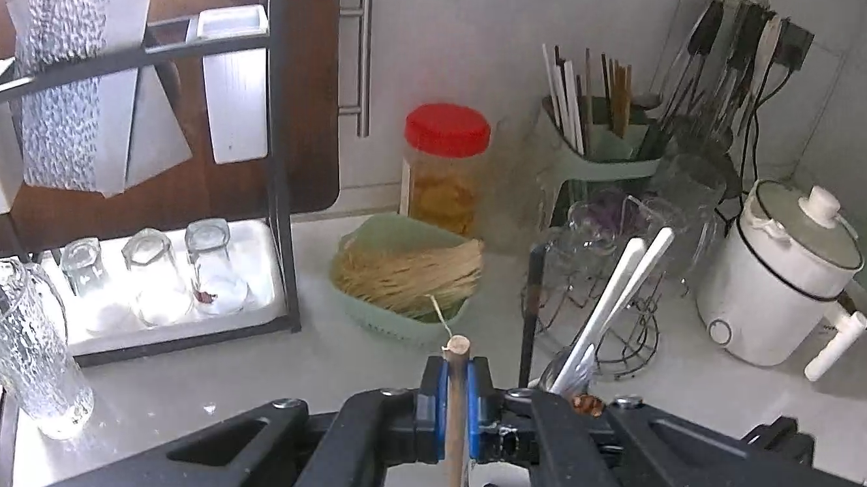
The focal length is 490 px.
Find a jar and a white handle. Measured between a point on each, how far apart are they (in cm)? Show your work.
Jar: pixel (449, 138), depth ~ 49.2 cm
White handle: pixel (851, 326), depth ~ 44.0 cm
Offset across the image ~ 52.0 cm
Depth offset = 49.2 - 44.0 = 5.2 cm
Distance = sqrt(offset across the image**2 + depth offset**2) = sqrt(52.0**2 + 5.2**2) = 52.3 cm
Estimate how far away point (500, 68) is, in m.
0.554
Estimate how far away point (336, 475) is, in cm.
6.8
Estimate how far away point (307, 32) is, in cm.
40.7
